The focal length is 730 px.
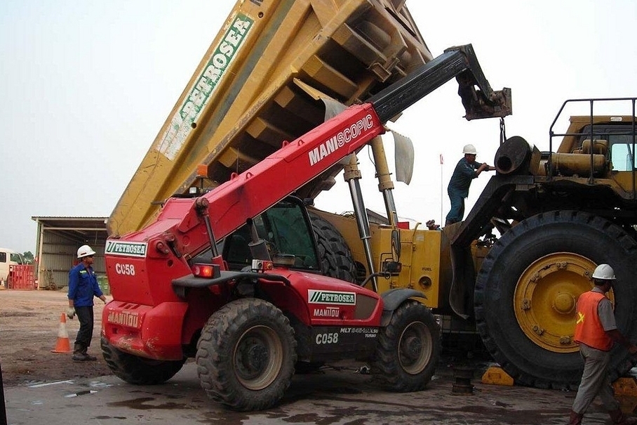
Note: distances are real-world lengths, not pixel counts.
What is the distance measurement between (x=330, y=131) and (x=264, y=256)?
165cm

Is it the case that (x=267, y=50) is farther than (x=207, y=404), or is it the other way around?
(x=267, y=50)

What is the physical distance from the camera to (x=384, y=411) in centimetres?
666

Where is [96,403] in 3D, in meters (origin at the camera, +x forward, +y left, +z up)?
(6.56, 2.00, -1.72)

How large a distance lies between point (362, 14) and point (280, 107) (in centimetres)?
147

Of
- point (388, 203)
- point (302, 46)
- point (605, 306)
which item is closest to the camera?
point (605, 306)

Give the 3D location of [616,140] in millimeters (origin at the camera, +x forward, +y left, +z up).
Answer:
(8969, -3666, 881)

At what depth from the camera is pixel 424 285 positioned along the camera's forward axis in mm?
9461

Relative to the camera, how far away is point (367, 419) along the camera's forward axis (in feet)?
20.5

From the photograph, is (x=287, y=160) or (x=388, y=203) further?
(x=388, y=203)

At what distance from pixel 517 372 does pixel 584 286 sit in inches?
46.4

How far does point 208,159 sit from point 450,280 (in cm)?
353

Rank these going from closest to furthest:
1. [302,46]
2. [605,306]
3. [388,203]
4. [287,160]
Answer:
[605,306] < [287,160] < [302,46] < [388,203]

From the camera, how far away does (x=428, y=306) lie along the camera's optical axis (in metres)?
9.42

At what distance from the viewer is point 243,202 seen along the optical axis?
22.7 feet

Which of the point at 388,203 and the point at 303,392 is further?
the point at 388,203

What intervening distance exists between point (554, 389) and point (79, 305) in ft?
19.6

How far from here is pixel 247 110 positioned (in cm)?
877

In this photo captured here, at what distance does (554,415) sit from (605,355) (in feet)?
2.90

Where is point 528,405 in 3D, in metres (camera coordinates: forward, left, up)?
(7.05, -2.03, -1.87)

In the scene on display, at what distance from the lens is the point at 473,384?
833 cm

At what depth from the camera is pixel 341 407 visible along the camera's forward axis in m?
6.79

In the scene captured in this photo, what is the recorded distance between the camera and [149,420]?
5.91 m
